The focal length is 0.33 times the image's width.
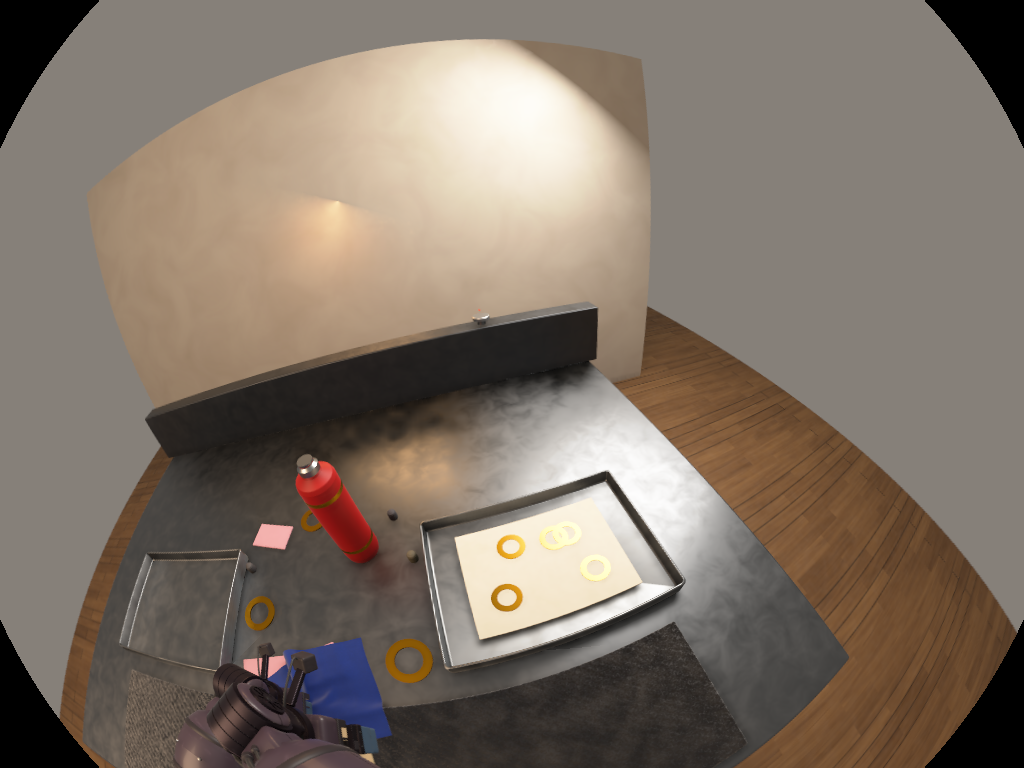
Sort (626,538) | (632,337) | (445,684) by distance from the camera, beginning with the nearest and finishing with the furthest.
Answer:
(445,684) → (626,538) → (632,337)

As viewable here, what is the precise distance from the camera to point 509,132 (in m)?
1.50

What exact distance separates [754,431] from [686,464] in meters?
1.63

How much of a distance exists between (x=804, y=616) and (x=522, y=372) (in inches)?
45.02

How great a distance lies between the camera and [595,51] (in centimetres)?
129.7

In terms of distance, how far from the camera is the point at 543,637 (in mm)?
483

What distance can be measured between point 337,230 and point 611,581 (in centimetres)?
189.5

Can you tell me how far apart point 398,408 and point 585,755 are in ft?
3.65

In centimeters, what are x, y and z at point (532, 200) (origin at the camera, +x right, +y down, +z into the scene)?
(11.6, -104.2, 173.5)

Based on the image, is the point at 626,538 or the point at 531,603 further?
the point at 626,538

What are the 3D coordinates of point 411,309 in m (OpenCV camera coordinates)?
(-0.577, -0.428, 1.863)

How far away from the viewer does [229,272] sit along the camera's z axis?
4.559ft

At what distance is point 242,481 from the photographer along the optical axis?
0.85 m

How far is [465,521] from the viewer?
28.41 inches

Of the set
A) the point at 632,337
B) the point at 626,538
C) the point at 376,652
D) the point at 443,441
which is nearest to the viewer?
the point at 376,652

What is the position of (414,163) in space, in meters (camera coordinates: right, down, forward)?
(-0.507, -1.147, 1.460)

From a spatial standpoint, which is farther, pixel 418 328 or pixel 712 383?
pixel 712 383

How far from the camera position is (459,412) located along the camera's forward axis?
1.10 metres

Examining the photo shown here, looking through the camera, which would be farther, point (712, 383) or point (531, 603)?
point (712, 383)

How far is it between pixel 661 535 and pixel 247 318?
2214 mm

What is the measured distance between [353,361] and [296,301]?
39.03 inches

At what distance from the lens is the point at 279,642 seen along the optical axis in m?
0.44

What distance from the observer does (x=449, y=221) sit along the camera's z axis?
1676 mm
